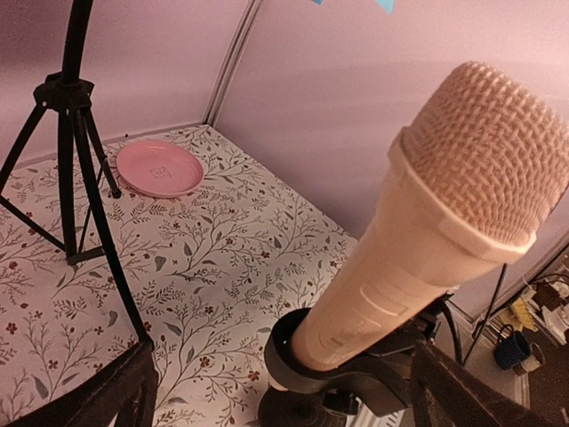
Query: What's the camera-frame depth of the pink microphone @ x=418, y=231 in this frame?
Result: 7 cm
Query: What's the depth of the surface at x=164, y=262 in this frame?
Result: 47 cm
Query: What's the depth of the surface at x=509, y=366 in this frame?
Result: 58 cm
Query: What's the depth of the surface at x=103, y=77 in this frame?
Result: 54 cm
